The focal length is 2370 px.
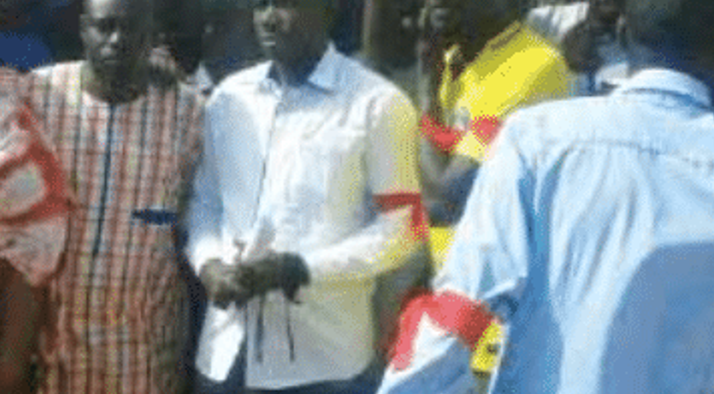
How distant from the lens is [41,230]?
5353 millimetres

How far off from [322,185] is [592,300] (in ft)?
6.11

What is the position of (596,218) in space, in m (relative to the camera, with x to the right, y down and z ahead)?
(0.37, 0.03, 3.73)

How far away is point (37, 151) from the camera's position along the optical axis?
537 centimetres

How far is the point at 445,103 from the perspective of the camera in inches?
228

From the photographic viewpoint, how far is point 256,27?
597cm

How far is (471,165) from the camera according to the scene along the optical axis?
543 cm

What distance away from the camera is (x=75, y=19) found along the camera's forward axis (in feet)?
21.3

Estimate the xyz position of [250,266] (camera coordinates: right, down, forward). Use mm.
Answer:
(-241, 157, 5364)

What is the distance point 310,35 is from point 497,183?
76.4 inches

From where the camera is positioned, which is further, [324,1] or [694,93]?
[324,1]

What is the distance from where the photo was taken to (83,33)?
5.71 m

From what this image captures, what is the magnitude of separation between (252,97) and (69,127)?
44 cm

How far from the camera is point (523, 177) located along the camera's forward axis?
375 centimetres

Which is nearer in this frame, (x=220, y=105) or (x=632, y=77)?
(x=632, y=77)

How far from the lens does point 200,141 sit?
5.76 m

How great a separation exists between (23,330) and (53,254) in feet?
0.62

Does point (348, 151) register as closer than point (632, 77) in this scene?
No

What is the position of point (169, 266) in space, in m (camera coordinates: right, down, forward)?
(-0.45, 0.17, 5.70)

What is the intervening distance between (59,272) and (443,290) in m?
2.01

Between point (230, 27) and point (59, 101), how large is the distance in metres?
1.09
